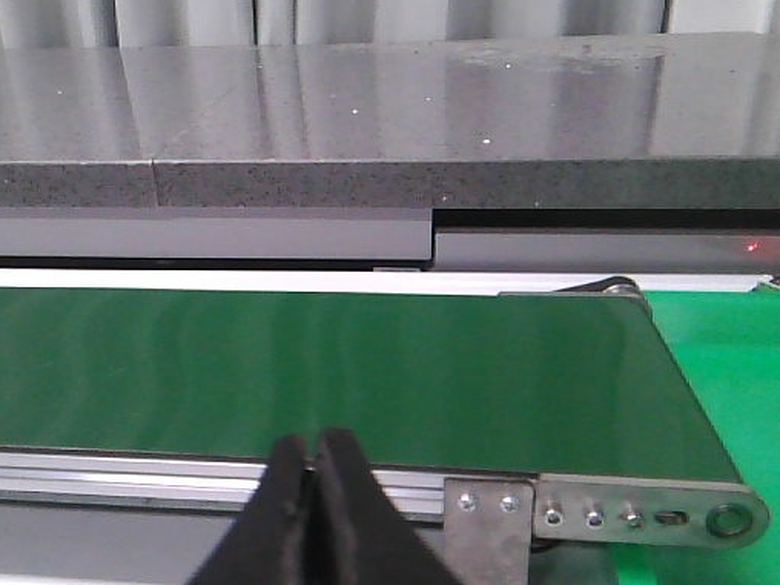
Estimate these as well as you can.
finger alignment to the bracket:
right: 65 mm; down: 113 mm
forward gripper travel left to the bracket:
146 mm
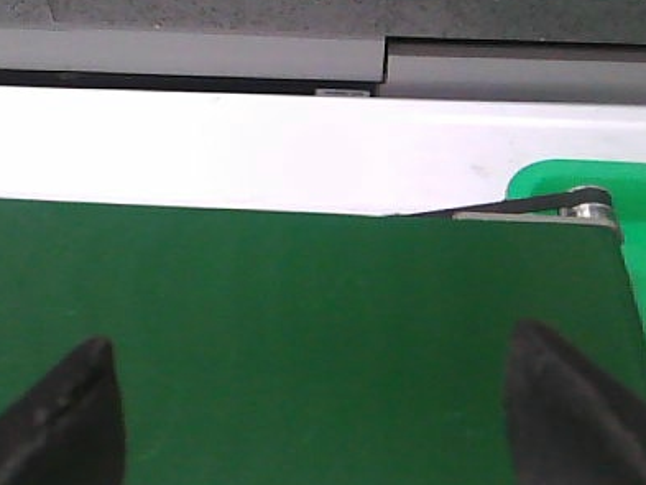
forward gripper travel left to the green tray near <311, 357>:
189 mm
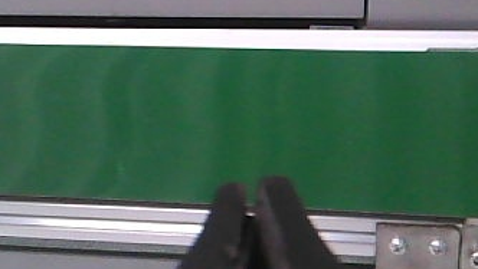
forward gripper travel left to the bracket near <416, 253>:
146 mm
